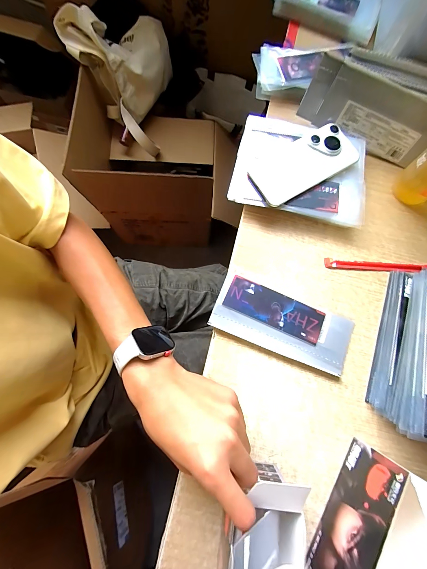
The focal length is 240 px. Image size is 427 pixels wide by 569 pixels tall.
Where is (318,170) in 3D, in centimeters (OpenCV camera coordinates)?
(14.8, -16.1, 33.8)

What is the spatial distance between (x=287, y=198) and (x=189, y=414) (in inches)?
11.48

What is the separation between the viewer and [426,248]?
0.359 meters

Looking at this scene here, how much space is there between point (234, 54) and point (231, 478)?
1244 millimetres

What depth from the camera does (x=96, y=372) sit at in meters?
0.414

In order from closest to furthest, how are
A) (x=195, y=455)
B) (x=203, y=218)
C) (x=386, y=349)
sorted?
1. (x=195, y=455)
2. (x=386, y=349)
3. (x=203, y=218)

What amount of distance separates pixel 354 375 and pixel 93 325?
1.381 ft

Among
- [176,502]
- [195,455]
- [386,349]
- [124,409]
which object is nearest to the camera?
[195,455]

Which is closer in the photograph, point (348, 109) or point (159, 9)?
point (348, 109)

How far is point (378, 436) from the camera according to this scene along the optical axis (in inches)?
12.03

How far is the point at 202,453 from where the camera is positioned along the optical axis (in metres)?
0.187

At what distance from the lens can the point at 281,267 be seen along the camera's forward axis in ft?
1.120

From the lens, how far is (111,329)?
0.805 feet

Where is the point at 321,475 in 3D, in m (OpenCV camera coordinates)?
(0.132, 0.235, 0.293)

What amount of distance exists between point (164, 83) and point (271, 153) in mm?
734

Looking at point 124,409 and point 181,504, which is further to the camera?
point 124,409

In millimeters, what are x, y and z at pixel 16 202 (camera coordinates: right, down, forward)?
(-201, -84, 244)

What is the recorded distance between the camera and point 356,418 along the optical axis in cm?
30.8

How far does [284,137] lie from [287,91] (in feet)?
0.317

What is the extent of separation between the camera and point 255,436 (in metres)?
0.300

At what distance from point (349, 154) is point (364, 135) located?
0.062 metres

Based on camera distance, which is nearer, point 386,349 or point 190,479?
point 190,479

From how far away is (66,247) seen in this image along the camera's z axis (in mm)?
287
